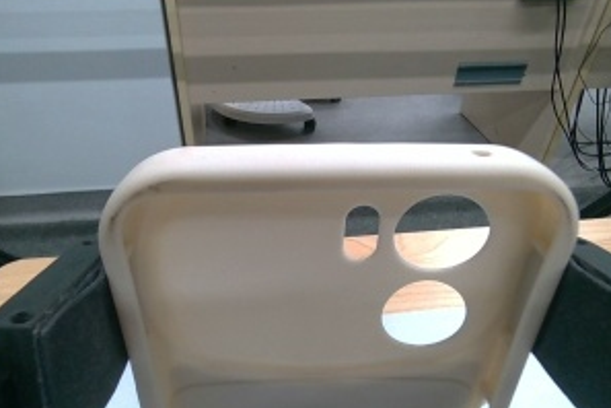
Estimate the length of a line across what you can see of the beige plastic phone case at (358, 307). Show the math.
Real span ≈ 7.8 cm
Edges: (118, 307), (546, 307)
Span in pixels = 546 − 118 = 428 px
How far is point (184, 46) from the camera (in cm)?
118.4
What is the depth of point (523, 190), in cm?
7.2
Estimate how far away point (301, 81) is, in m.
1.285
